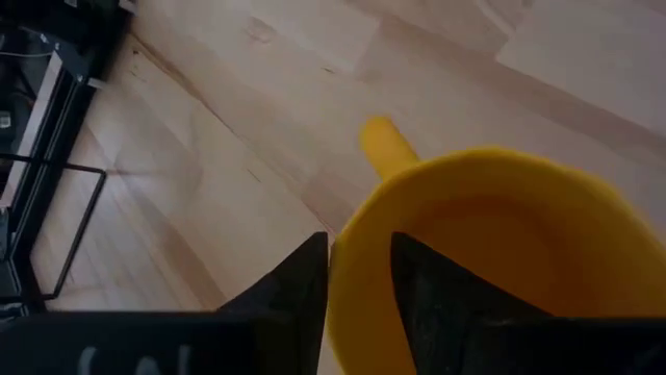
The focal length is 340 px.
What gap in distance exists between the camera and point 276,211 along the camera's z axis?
10.29 inches

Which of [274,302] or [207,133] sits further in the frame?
[207,133]

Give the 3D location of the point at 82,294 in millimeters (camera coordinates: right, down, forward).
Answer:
(-319, 130, 422)

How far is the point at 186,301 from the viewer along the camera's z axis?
1.021 feet

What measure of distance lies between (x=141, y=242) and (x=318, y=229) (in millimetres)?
233

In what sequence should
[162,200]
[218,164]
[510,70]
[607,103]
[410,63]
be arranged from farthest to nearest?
1. [162,200]
2. [218,164]
3. [410,63]
4. [510,70]
5. [607,103]

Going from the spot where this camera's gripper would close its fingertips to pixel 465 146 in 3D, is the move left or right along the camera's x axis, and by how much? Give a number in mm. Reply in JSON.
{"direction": "right", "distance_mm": 64}

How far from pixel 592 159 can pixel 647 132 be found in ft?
0.07

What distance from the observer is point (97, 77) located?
0.44 meters

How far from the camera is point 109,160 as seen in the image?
16.32 inches

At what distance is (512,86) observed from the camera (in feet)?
0.59

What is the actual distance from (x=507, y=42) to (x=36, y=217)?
0.65 meters

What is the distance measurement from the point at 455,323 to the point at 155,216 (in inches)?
13.96

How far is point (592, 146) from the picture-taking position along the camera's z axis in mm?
160

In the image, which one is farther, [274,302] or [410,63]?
[410,63]

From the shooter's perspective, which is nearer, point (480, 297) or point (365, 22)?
point (480, 297)

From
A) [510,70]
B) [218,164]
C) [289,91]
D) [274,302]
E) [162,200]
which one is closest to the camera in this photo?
[274,302]

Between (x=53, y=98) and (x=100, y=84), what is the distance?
0.09m

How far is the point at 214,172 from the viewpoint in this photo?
305mm

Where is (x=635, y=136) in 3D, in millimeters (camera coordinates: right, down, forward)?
(137, -25, 152)

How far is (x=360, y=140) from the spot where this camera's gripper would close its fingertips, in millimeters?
129

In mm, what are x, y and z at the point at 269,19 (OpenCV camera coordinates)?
(-56, -146, 285)

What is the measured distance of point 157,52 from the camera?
1.236 ft

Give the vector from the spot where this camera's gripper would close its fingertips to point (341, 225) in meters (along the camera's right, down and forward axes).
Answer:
(-0.006, 0.004, 0.120)

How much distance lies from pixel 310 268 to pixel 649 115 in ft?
0.56

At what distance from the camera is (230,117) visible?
300 mm

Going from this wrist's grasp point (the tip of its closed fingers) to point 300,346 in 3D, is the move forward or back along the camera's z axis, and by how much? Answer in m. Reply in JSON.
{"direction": "back", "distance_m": 0.050}
